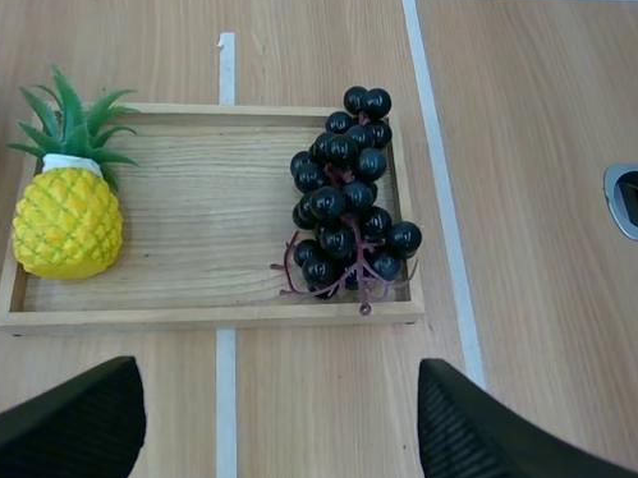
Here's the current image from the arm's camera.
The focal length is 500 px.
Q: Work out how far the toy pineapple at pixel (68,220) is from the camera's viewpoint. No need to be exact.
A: 0.28 m
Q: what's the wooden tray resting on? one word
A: Table
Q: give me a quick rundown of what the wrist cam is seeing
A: A shallow wooden tray sits on a wood-grain table marked with strips of light tape. Fake-looking fruit is at both ends of the tray, a yellow pineapple on the left and a bunch of dark grapes on the right. Two black gripper fingers show at the bottom of the frame.
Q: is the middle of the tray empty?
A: Yes, it's clear.
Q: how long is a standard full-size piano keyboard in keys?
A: A standard full-size piano has 88 keys.
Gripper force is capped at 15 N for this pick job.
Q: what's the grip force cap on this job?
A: The grip force is capped at 15 N.
